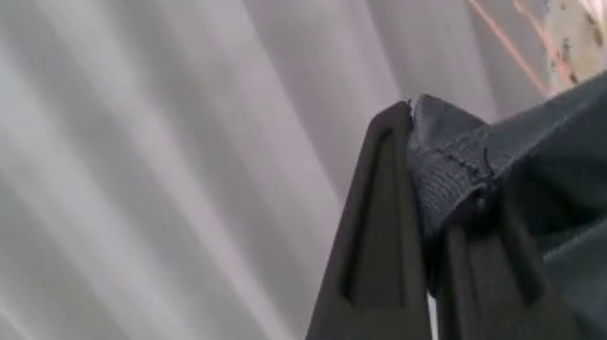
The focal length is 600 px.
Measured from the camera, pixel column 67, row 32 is 42 inches away.
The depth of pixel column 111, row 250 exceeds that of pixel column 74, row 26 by 8 inches.
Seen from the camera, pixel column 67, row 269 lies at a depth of 50 inches.
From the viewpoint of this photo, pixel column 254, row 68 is 46 inches away.
